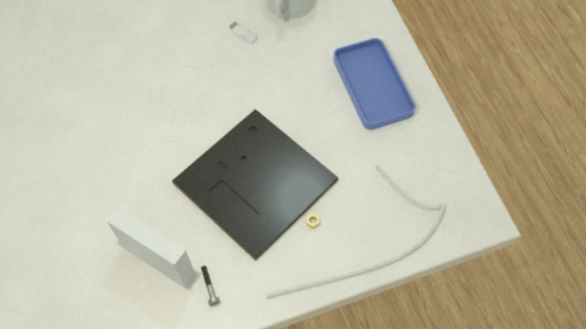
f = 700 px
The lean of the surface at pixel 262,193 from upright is 90°.
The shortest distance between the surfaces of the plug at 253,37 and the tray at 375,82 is 12.3 cm.
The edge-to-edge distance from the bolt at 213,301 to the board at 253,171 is 4.9 cm.
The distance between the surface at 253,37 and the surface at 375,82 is 20.4 cm.
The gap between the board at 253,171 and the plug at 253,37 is 12.5 cm.
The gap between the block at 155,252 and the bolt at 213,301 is 0.8 cm.
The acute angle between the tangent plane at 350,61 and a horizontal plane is 0°.
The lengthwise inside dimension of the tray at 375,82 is 13.8 cm.
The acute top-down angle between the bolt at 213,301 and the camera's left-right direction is 71°.
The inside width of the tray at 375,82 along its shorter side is 7.4 cm.
